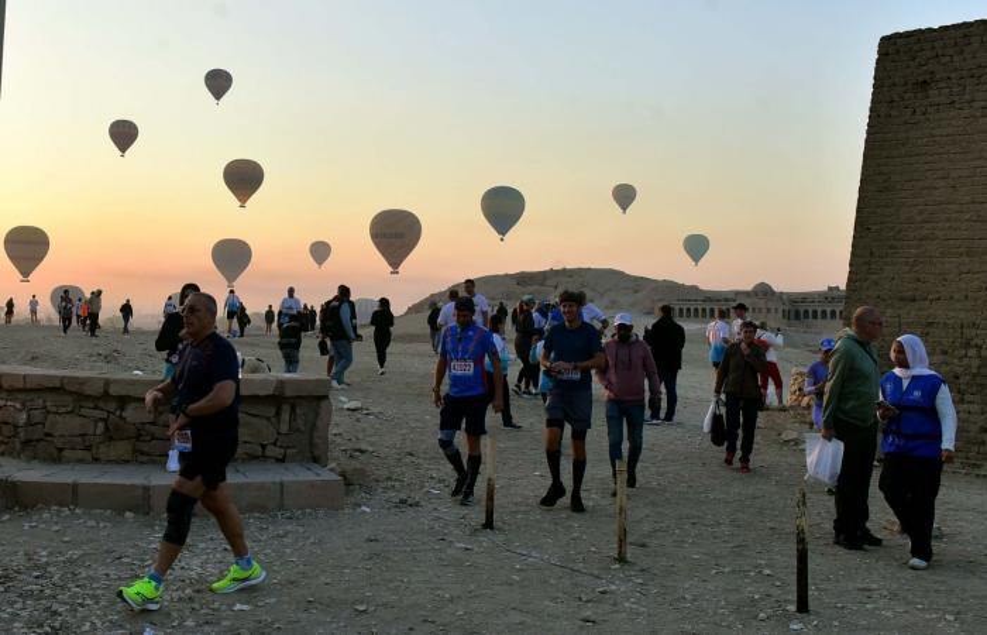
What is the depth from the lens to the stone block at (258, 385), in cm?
830.1
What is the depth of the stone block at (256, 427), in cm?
848.4
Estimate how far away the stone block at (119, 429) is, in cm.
813.3
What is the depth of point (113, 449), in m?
8.141
